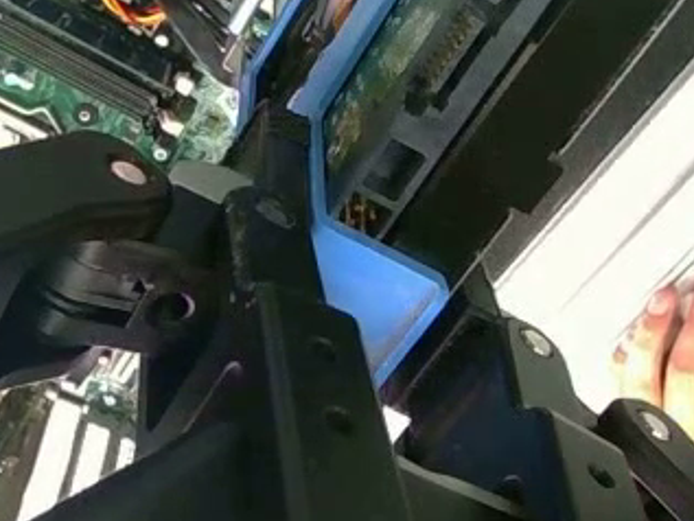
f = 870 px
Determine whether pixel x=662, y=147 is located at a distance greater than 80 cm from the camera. No.
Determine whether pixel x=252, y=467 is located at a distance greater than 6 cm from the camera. Yes.
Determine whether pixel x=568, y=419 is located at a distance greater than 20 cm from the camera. No.
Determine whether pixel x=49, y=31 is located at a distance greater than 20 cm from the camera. Yes.
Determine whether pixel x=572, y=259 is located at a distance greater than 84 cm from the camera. No.
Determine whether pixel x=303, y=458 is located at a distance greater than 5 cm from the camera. Yes.
